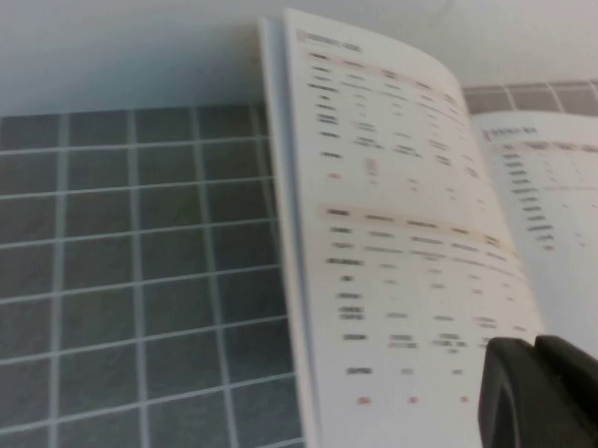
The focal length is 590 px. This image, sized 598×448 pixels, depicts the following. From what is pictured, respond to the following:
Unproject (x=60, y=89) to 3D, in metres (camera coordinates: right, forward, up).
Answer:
(-0.188, 0.469, 0.106)

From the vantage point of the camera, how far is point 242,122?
1.712 ft

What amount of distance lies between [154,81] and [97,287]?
179mm

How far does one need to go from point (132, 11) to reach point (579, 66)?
41.0 cm

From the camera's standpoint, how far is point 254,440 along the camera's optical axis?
35.3 cm

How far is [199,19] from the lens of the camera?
1.441 feet

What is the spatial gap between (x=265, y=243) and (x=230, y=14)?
0.173m

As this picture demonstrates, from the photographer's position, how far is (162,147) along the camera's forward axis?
0.490 m

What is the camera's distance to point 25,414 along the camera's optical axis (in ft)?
1.127

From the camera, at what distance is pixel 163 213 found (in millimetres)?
448

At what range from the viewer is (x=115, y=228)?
1.419 ft

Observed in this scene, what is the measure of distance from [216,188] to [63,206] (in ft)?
0.373

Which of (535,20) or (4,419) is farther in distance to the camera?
(535,20)

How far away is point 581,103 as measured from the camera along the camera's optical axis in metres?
0.601

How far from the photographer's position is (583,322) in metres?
0.418

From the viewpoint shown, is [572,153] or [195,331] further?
[572,153]

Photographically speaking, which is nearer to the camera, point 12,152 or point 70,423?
point 70,423

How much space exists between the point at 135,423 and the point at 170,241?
134mm

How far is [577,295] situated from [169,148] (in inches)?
13.25

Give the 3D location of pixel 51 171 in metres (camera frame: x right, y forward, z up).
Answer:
(-0.190, 0.458, 0.041)

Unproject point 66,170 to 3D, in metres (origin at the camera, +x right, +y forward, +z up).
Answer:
(-0.180, 0.460, 0.042)
